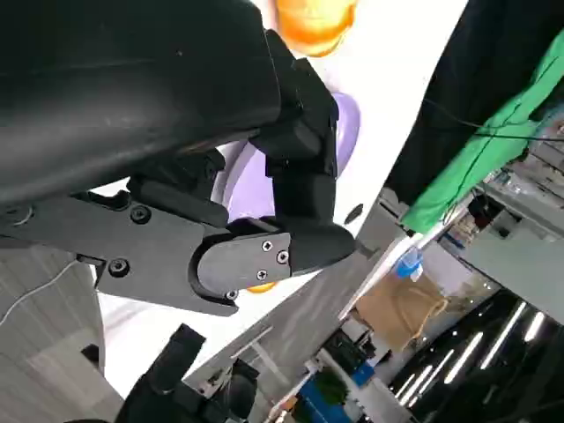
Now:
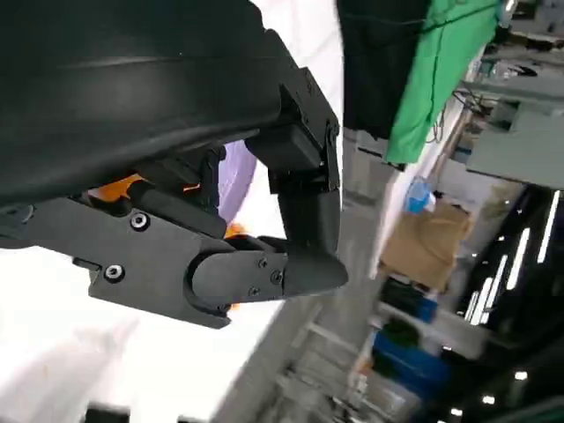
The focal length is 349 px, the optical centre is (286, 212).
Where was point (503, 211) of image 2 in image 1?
[465, 308]
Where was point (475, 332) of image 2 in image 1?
[398, 412]
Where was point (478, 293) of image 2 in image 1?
[416, 375]
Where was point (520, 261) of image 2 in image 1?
[464, 360]
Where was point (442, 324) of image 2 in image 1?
[371, 393]
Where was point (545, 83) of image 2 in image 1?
[549, 210]
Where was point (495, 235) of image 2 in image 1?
[449, 328]
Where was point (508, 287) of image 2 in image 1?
[445, 381]
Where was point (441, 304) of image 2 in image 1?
[377, 373]
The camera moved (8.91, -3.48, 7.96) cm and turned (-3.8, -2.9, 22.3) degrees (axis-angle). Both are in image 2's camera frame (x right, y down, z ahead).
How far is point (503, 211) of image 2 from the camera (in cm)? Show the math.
In image 1: (465, 308)
Lens distortion: small
Corrected for the turn = (465, 308) rotated by (3.8, 2.9, -22.3) degrees = (505, 207)
Parallax in y = 207 - 211 = -4 px, too small to triangulate
Depth by eye: about 533.6 cm
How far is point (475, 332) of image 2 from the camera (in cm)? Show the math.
In image 1: (398, 412)
Lens distortion: small
Corrected for the turn = (398, 412) rotated by (3.8, 2.9, -22.3) degrees = (477, 327)
Parallax in y = 327 - 332 = -5 px, too small to triangulate
Depth by eye: about 502.0 cm
